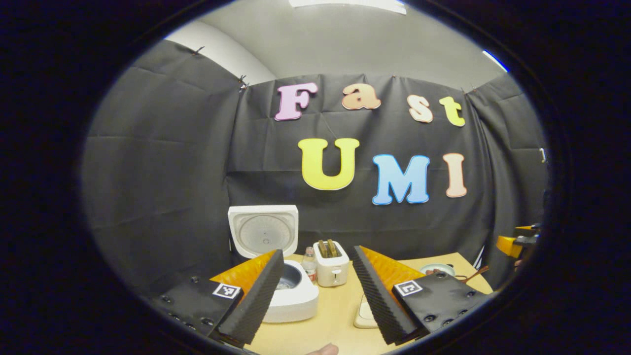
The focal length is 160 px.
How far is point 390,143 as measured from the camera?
2.766ft

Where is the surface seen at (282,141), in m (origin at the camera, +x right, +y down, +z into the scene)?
(-0.222, -0.283, 0.981)

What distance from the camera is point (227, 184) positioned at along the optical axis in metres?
1.026

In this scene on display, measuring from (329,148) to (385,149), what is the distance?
33.8 centimetres

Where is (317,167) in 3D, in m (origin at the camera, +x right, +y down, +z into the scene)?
(0.008, -0.081, 0.918)

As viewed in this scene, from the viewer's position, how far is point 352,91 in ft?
2.933

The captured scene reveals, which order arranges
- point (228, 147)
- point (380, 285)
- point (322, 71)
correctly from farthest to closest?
point (322, 71)
point (228, 147)
point (380, 285)

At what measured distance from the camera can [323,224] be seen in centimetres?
90.4

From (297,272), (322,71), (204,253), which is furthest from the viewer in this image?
(322,71)

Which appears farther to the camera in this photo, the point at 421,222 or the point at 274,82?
the point at 274,82

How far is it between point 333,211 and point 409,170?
52.7 centimetres

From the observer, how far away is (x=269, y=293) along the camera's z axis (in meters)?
0.088

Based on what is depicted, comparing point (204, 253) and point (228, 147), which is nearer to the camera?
point (204, 253)

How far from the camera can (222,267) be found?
81.1cm

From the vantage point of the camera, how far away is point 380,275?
88mm

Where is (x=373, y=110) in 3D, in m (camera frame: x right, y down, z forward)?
(0.366, -0.504, 0.864)

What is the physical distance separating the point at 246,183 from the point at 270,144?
1.128 feet

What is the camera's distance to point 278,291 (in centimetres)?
33.8

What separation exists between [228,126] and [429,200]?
1510mm

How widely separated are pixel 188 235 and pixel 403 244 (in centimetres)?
129.9

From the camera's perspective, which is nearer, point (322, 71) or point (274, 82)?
point (274, 82)

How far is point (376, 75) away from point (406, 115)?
1.404ft

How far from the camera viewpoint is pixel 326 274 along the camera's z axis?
53.7cm
